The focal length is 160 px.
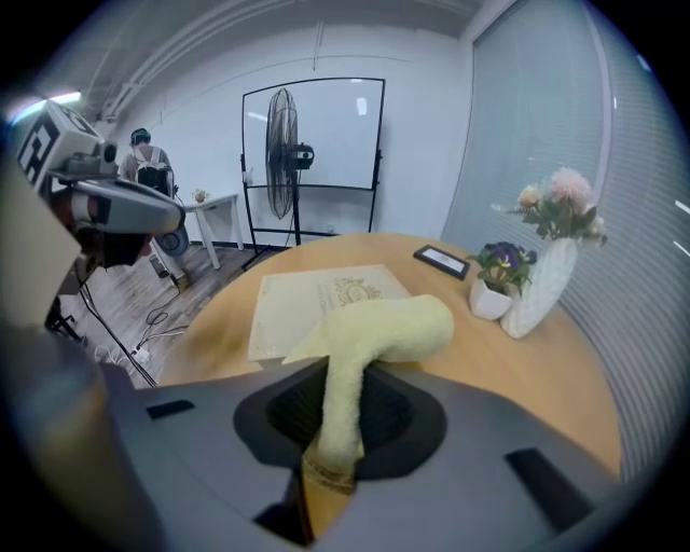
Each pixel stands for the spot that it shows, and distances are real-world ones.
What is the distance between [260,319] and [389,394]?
17.4cm

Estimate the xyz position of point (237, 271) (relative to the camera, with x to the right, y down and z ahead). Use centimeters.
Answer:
(-122.1, -7.8, 161.4)

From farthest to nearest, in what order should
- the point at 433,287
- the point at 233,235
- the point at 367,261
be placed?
the point at 233,235
the point at 367,261
the point at 433,287

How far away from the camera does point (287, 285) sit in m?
0.242

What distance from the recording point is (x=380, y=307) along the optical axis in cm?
11.4

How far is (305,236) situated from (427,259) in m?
1.702

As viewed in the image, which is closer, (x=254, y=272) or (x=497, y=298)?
(x=497, y=298)

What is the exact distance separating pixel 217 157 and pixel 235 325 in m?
2.322

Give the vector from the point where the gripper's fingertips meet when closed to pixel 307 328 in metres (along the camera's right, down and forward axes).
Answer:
(-0.039, 0.006, 0.076)

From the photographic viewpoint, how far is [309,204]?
162.4cm

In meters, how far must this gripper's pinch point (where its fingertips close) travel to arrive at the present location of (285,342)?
0.086

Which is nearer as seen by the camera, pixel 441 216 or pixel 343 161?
pixel 343 161

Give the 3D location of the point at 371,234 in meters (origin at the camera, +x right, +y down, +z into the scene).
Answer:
(0.088, -0.158, 0.570)

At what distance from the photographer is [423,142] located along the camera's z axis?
107.1 centimetres

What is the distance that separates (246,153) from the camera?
44.84 inches

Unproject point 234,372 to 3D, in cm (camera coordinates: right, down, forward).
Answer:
(-14.7, 12.4, 16.9)

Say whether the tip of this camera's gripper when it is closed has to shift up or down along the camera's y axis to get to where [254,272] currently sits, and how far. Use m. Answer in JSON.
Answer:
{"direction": "up", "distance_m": 0.066}

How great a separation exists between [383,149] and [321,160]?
0.553 metres

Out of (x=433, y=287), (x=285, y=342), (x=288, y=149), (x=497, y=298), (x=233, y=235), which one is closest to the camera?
(x=285, y=342)

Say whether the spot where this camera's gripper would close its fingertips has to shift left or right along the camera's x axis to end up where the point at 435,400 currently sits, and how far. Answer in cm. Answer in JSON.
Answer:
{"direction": "right", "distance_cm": 4.2}

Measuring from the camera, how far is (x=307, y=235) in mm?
1892

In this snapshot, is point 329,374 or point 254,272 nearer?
point 329,374

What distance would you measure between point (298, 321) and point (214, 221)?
259.4 centimetres

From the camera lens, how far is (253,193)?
1.575 metres

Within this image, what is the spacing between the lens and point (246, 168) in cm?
121.8

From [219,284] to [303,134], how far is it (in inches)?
63.02

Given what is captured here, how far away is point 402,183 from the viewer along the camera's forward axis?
131.9cm
